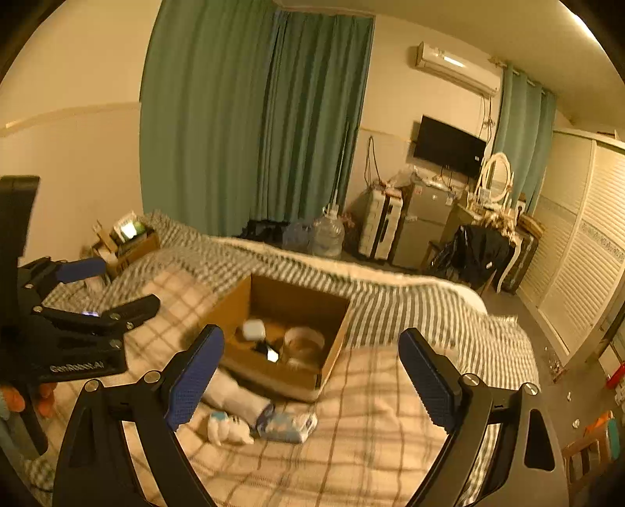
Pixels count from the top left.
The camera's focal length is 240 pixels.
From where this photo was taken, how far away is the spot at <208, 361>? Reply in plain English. The camera is separated from the spot at <208, 361> by 9.0 cm.
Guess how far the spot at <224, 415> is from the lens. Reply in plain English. The estimated depth of the spot at <224, 415> from the camera is 27.7 cm.
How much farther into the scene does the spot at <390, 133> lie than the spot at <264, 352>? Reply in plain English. Relative to the spot at <264, 352>, the spot at <390, 133> is further back by 154.0 cm.
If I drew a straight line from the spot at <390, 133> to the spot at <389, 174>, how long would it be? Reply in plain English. The actual distance between the spot at <390, 133> and the spot at <389, 174> is close to 40.4 cm.
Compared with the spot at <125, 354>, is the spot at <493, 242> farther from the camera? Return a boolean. True
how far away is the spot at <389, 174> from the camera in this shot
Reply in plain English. The camera's distance to the spot at <389, 174> comes out to 212.9 cm.
